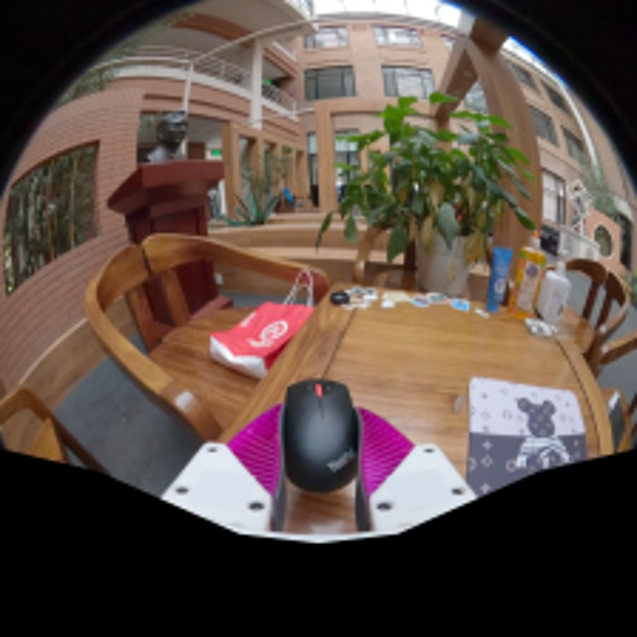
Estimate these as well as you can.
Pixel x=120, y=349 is 18 mm above the table.
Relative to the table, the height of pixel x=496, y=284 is 75 mm.
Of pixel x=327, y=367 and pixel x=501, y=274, pixel x=327, y=367 is lower.
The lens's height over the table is 247 mm.
